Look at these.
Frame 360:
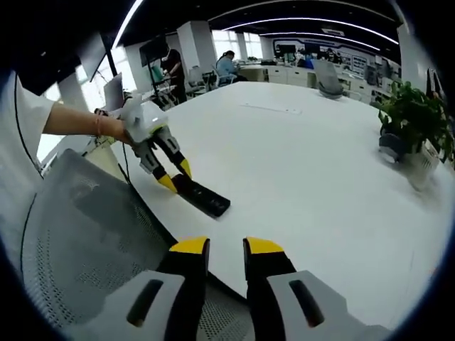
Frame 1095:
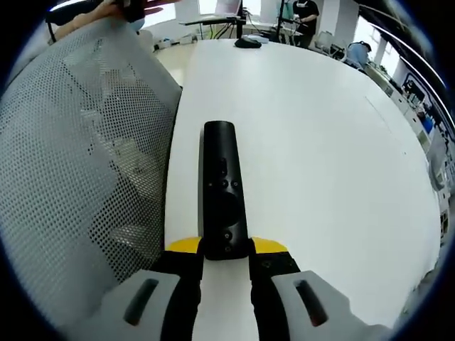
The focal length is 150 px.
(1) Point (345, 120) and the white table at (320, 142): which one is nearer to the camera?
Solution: The white table at (320, 142).
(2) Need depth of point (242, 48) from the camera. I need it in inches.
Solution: 15.8 in.
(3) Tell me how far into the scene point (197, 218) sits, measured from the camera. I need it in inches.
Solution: 5.3 in.
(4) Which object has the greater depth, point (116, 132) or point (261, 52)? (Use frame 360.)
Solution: Point (261, 52).
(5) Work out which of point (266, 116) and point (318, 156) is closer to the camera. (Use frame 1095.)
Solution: Point (318, 156).
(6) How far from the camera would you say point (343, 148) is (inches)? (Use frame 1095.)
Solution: 7.0 in.
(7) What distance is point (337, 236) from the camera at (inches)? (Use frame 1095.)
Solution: 4.7 in.
